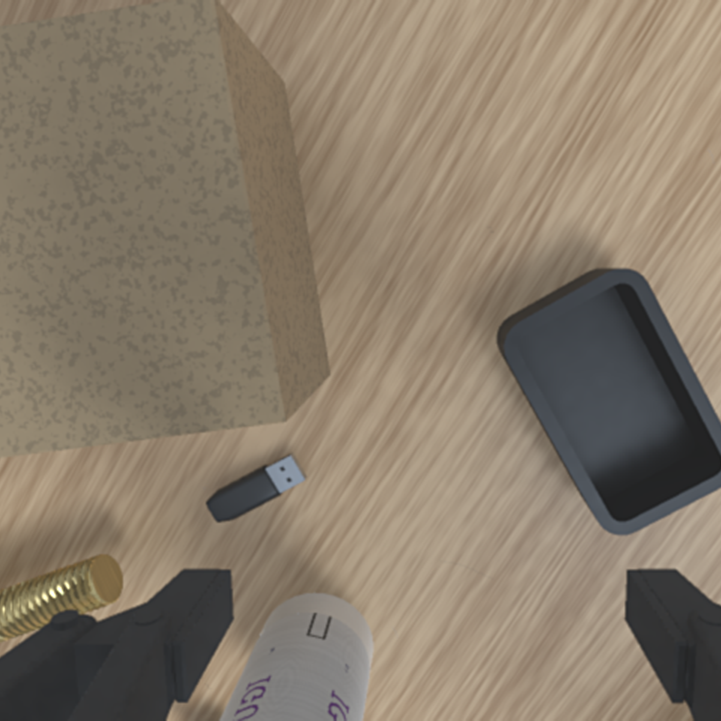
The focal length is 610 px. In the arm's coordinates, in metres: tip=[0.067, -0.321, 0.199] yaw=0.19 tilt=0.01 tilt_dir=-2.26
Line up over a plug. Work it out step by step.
Plug: at (256, 488)
Going straight down, the gripper lands at: (430, 443)
Error right in the image ≈ -0.070 m
Error up in the image ≈ -0.017 m
Image right, in the arm's axes = (cos(yaw), sin(yaw)) = (cos(0.19), sin(0.19)) = (0.982, 0.189)
Image up, in the arm's axes = (-sin(yaw), cos(yaw)) = (-0.189, 0.982)
Move = error right * image right + error up * image up = -0.070 * (0.982, 0.189) + (-0.017) * (-0.189, 0.982) = (-0.066, -0.030) m
Goal = tip + move = (0.067, -0.321) + (-0.066, -0.030) = (0.001, -0.351) m
Distance to move = sqrt((-0.066)^2 + (-0.030)^2) = 0.072 m
Lined up already (within 0.02 m)? 0.072 >= 0.02, so no
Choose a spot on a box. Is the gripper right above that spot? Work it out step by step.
Box: at (60, 232)
Going straight down, the gripper lands at: (430, 443)
Error right in the image ≈ -0.099 m
Error up in the image ≈ 0.081 m
Image right, in the arm's axes = (cos(yaw), sin(yaw)) = (cos(0.19), sin(0.19)) = (0.982, 0.189)
Image up, in the arm's axes = (-sin(yaw), cos(yaw)) = (-0.189, 0.982)
Move = error right * image right + error up * image up = -0.099 * (0.982, 0.189) + 0.081 * (-0.189, 0.982) = (-0.113, 0.061) m
Goal = tip + move = (0.067, -0.321) + (-0.113, 0.061) = (-0.046, -0.260) m
Distance to move = sqrt((-0.113)^2 + 0.061^2) = 0.128 m
Lined up (within 0.02 m)? 0.128 >= 0.02, so no
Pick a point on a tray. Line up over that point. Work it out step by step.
Tray: at (618, 398)
Going straight down, the gripper lands at: (430, 443)
Error right in the image ≈ 0.074 m
Error up in the image ≈ 0.019 m
Image right, in the arm's axes = (cos(yaw), sin(yaw)) = (cos(0.19), sin(0.19)) = (0.982, 0.189)
Image up, in the arm's axes = (-sin(yaw), cos(yaw)) = (-0.189, 0.982)
Move = error right * image right + error up * image up = 0.074 * (0.982, 0.189) + 0.019 * (-0.189, 0.982) = (0.069, 0.033) m
Goal = tip + move = (0.067, -0.321) + (0.069, 0.033) = (0.136, -0.288) m
Distance to move = sqrt(0.069^2 + 0.033^2) = 0.076 m
Lined up already (within 0.02 m)? 0.076 >= 0.02, so no
